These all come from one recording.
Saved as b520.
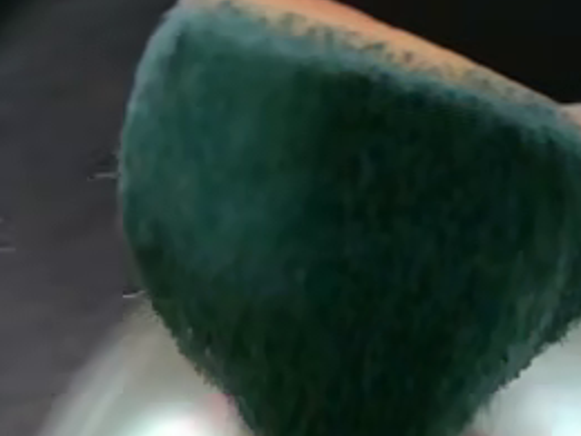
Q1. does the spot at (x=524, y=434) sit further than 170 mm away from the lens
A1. no

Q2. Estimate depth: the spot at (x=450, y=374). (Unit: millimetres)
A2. 70

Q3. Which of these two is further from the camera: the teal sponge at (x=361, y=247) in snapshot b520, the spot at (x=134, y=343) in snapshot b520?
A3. spot at (x=134, y=343) in snapshot b520

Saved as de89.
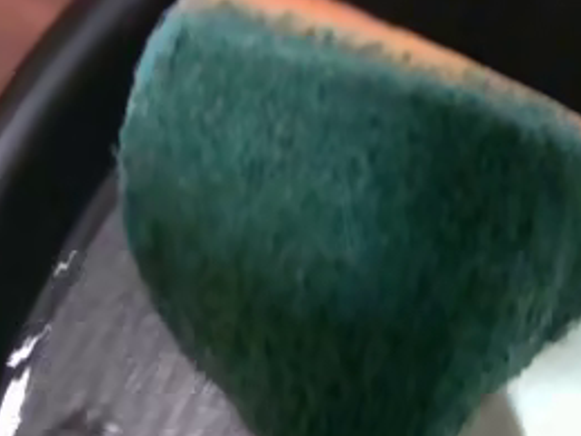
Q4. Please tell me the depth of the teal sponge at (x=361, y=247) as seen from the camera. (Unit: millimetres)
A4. 67

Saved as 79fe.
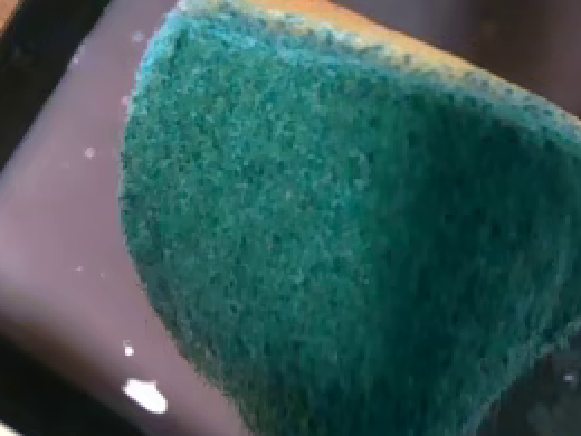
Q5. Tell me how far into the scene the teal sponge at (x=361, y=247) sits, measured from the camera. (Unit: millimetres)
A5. 66

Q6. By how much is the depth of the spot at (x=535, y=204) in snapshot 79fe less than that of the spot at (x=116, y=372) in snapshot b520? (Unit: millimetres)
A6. 61

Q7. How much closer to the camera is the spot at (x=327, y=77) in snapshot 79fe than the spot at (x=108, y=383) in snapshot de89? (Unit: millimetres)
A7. 75

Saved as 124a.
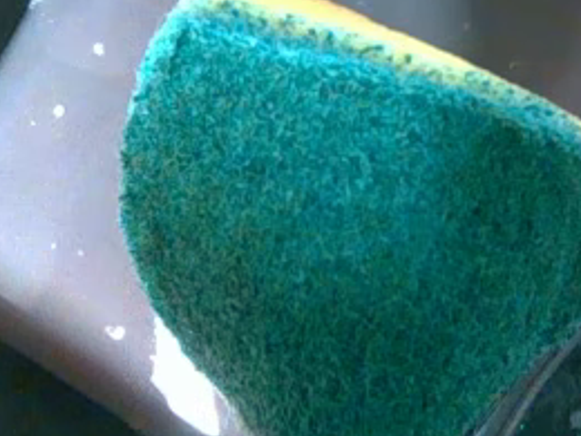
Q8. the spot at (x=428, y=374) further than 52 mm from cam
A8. yes

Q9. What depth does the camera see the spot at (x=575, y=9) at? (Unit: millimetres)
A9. 212

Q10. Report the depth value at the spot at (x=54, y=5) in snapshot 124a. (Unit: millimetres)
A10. 231

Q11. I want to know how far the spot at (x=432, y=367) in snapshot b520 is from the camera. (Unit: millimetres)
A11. 69

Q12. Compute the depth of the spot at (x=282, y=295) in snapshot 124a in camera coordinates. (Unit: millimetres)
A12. 67

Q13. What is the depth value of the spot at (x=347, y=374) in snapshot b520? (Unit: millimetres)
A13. 69

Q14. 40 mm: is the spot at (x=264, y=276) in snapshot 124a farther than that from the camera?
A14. yes

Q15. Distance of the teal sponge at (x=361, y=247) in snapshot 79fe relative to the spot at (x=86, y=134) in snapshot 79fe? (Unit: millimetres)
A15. 230

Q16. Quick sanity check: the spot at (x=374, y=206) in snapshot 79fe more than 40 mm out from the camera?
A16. yes

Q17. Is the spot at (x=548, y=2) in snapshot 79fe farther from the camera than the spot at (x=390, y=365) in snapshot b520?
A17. yes

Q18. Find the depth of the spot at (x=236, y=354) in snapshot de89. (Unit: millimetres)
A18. 72

